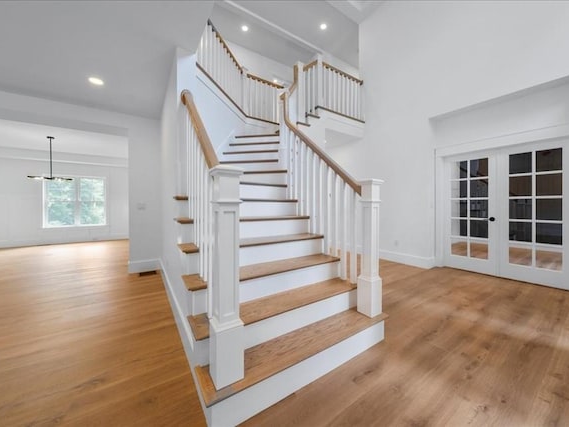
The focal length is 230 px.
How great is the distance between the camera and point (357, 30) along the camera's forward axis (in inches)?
226

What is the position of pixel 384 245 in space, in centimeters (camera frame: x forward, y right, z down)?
(423, 189, 60)

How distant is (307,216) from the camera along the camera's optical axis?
2406 mm

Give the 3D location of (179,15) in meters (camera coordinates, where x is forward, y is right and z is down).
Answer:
(1.76, -0.78, -1.49)

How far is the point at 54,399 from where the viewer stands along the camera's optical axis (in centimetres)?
133

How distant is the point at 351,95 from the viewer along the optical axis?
438cm

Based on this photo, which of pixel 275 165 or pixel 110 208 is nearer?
pixel 275 165

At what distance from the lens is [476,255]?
3.36 meters

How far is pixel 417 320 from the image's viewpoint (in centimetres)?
199

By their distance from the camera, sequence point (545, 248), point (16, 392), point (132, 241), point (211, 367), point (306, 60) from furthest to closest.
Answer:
point (306, 60) → point (132, 241) → point (545, 248) → point (16, 392) → point (211, 367)

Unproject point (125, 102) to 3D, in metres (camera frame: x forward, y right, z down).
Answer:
(3.22, -2.15, -1.51)

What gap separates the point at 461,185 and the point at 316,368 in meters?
3.70

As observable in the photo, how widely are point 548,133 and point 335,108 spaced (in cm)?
288

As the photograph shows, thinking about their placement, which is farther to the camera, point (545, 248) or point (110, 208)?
point (110, 208)

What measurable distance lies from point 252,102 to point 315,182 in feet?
9.88

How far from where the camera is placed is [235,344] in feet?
3.70

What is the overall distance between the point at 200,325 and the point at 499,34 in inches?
183

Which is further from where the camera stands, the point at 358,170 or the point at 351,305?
the point at 358,170

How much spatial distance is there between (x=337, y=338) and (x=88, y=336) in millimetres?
2032

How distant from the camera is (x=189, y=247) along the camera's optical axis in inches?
66.2

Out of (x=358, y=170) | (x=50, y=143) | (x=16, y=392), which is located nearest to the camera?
(x=16, y=392)

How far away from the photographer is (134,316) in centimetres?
231

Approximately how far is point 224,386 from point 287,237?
1246 millimetres
